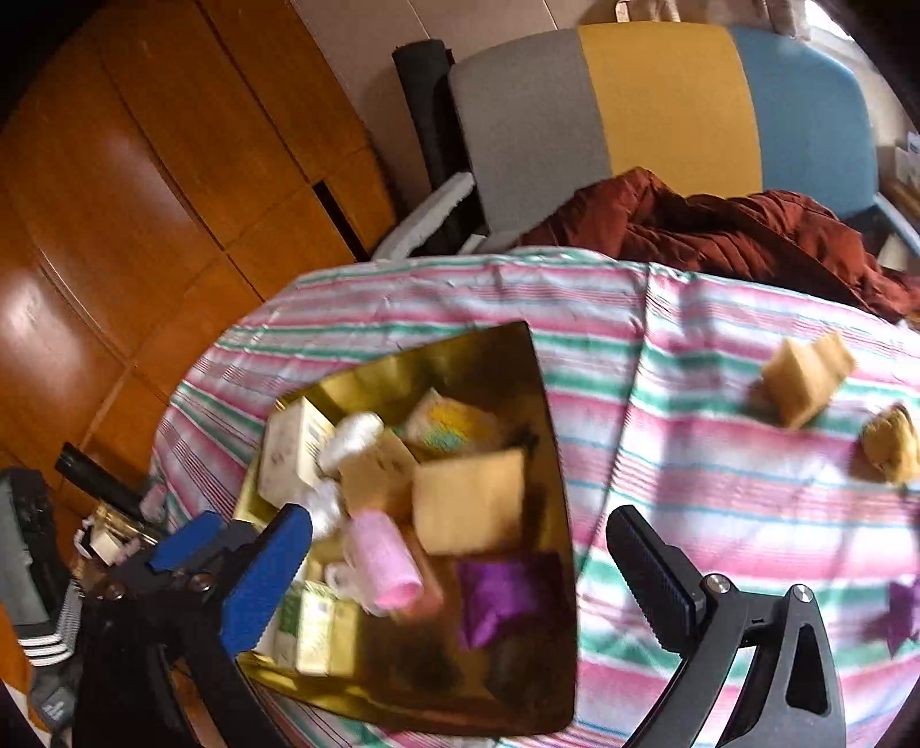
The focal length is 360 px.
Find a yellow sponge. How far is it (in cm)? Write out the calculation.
Location: (469, 500)
Edge pixels: (464, 456), (479, 553)
Span in the image = sqrt((479 - 464)^2 + (553 - 456)^2) = 98 px
Real span ≈ 5.9 cm
Distance = focal length * real span / span in the image = 360 * 5.9 / 98 = 21.7 cm
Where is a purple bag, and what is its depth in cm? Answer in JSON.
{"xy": [500, 599], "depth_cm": 16.6}
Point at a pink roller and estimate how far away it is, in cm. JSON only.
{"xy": [383, 564], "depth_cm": 20.3}
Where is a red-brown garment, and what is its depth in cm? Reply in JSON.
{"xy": [718, 235], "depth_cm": 32.5}
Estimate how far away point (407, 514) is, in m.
0.244
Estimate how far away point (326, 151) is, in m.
0.927
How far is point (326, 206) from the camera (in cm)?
99.4
